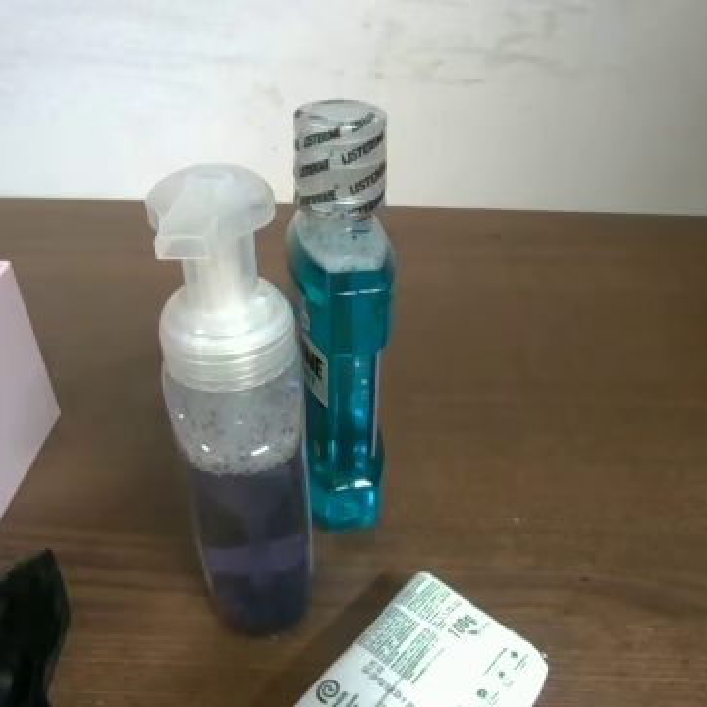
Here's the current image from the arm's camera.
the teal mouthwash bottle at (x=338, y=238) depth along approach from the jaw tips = 13.9 centimeters.
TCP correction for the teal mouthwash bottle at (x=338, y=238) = Left by 1.1 centimeters and up by 1.7 centimeters.
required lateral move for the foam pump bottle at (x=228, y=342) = Left.
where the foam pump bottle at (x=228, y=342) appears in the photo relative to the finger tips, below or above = Above.
